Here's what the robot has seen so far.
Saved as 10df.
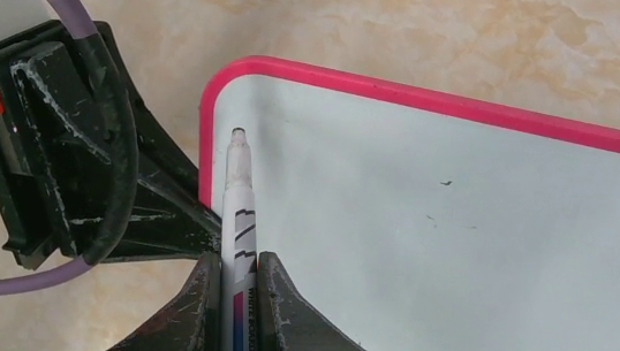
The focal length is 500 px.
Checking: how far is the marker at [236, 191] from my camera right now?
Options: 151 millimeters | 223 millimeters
151 millimeters
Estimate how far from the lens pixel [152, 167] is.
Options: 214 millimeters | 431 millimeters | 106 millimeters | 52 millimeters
214 millimeters
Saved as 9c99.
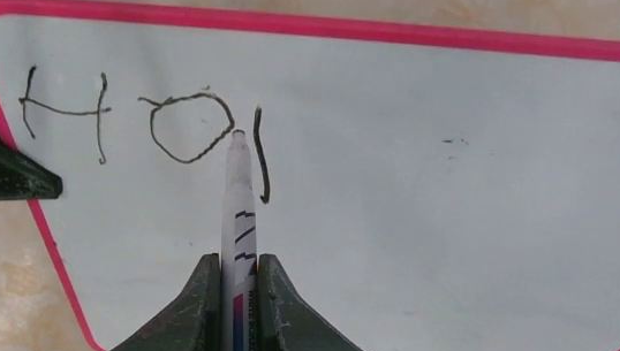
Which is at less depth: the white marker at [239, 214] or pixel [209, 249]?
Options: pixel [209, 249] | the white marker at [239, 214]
the white marker at [239, 214]
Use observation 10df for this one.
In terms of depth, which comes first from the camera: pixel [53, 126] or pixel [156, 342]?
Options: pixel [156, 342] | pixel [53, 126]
pixel [156, 342]
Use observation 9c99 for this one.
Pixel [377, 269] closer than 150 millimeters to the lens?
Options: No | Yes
No
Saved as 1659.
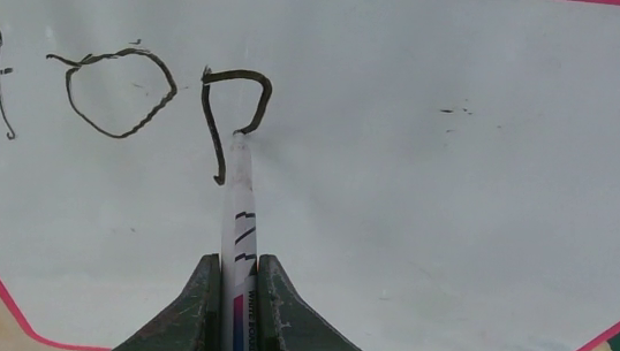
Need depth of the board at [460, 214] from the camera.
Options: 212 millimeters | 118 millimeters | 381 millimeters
212 millimeters
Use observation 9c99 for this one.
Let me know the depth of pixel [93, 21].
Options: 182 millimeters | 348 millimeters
182 millimeters
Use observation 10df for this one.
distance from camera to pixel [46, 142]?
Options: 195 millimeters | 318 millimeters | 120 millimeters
195 millimeters
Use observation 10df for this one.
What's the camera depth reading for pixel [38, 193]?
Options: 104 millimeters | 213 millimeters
213 millimeters
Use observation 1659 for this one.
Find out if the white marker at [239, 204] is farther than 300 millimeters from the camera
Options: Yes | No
No
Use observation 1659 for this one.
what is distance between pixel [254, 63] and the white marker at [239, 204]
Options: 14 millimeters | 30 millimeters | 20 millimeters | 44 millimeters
44 millimeters
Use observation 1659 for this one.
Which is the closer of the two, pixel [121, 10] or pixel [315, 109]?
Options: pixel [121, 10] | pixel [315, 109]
pixel [121, 10]
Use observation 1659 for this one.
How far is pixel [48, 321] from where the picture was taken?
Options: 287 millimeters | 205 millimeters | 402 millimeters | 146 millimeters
287 millimeters
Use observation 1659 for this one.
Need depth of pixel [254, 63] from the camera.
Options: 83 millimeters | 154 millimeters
154 millimeters
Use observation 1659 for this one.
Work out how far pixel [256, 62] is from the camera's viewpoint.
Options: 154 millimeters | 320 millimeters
154 millimeters
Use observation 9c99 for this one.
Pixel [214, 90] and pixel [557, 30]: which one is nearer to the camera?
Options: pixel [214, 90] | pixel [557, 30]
pixel [214, 90]
